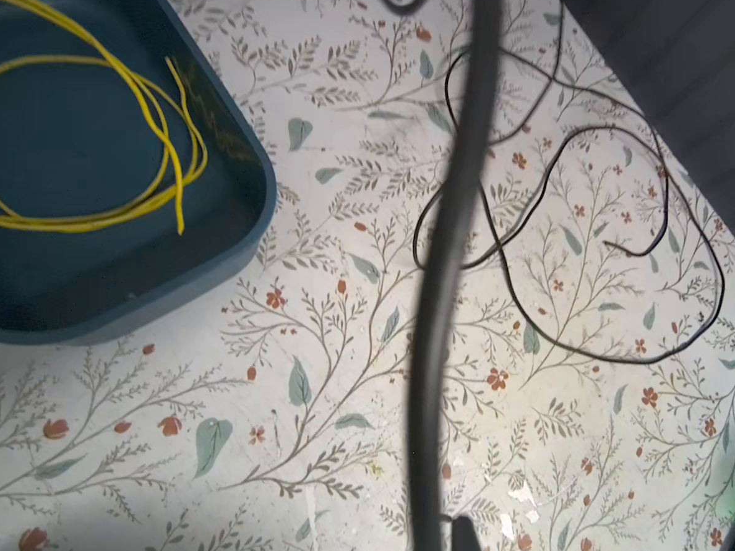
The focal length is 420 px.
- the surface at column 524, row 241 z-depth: 37cm
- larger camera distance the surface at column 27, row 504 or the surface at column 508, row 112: The surface at column 508, row 112
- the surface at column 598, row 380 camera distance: 34cm
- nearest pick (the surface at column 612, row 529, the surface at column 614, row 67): The surface at column 612, row 529
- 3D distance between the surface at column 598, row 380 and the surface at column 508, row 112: 27cm
